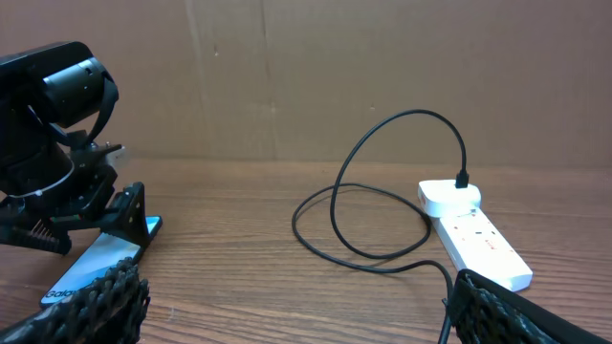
Tell me whether the jaws would still fall short of the phone once pushed 10 cm along their axis. yes
